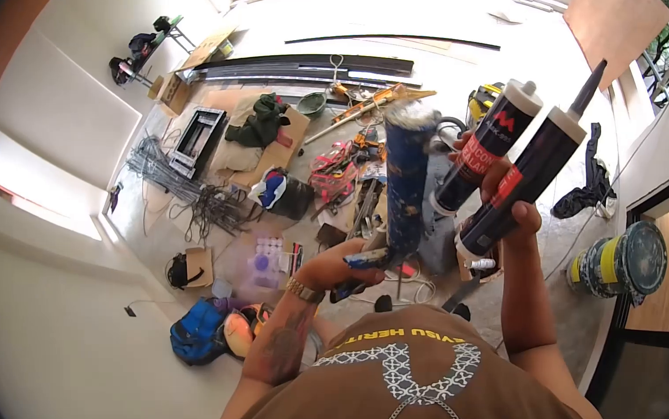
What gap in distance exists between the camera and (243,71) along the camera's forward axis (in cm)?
265.0

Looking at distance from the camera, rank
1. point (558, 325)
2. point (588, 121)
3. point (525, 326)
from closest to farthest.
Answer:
point (525, 326)
point (558, 325)
point (588, 121)

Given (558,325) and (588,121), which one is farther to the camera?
(588,121)

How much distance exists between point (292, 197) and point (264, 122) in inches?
19.98

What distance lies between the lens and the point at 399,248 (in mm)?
383

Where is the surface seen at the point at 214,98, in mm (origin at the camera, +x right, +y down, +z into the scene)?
(-1311, -1173, 2537)

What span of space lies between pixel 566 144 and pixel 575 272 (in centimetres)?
134.0

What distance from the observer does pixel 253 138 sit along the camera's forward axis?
164.2 cm

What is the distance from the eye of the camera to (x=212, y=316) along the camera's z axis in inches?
60.20

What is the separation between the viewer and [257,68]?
99.82 inches

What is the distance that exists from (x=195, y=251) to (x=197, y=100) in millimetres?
1843

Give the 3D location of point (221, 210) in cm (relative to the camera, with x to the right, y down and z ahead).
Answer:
(-91.4, 0.3, 204.0)

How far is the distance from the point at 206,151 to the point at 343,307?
1.703 meters

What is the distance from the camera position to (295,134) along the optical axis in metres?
1.661

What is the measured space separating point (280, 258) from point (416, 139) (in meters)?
1.271

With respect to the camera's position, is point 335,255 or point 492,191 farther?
point 335,255

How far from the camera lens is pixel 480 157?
277mm

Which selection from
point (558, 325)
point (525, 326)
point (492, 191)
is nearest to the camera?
point (492, 191)

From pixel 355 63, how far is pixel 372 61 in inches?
5.87

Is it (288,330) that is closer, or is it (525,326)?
(525,326)

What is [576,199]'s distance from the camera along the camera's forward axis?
1147 mm

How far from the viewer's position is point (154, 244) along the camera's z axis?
214.2cm

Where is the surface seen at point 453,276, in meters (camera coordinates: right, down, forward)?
(0.607, 0.346, 1.266)
